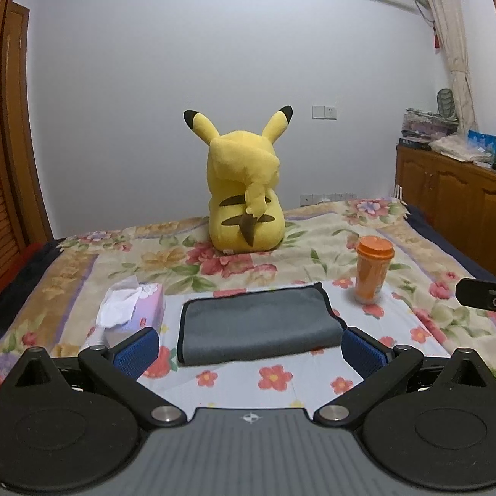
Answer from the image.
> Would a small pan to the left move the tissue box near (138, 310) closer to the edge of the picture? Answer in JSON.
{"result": "no"}
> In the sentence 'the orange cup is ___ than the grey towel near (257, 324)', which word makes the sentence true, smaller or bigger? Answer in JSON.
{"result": "smaller"}
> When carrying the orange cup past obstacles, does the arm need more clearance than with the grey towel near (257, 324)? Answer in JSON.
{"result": "no"}
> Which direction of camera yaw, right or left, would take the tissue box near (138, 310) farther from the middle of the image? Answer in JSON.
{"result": "right"}
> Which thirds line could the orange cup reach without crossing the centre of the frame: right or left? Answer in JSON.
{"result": "right"}
